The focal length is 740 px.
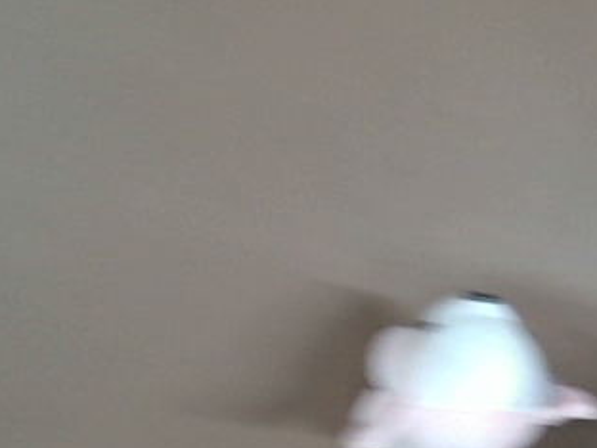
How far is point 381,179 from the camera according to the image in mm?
602

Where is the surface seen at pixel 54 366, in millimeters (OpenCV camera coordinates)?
(-178, 106, 564)

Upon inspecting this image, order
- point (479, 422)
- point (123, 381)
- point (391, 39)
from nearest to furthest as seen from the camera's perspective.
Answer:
point (479, 422)
point (123, 381)
point (391, 39)

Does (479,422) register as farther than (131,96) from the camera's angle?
No

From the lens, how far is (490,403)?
16.91 inches

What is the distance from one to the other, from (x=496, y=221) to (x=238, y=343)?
23.5 centimetres

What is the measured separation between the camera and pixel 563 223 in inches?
24.45

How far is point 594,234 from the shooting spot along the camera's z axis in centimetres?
62.4

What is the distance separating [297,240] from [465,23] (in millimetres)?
226

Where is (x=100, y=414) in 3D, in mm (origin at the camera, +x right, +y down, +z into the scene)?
(-147, 143, 567)

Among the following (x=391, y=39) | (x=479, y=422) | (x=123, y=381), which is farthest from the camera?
(x=391, y=39)

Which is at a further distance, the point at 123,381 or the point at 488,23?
the point at 488,23

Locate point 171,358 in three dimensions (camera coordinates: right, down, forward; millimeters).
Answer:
(-96, 103, 575)

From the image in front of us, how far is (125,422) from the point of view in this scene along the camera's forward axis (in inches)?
22.39

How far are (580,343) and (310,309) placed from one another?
0.241m

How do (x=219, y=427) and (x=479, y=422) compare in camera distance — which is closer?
(x=479, y=422)

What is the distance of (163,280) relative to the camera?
57.7 centimetres

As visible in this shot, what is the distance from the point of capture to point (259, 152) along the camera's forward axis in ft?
1.937

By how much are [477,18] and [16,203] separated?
38.5 centimetres

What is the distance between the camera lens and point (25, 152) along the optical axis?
570 millimetres

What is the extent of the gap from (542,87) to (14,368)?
473 mm

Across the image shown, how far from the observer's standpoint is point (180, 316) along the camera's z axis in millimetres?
577

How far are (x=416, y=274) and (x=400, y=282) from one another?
0.014m
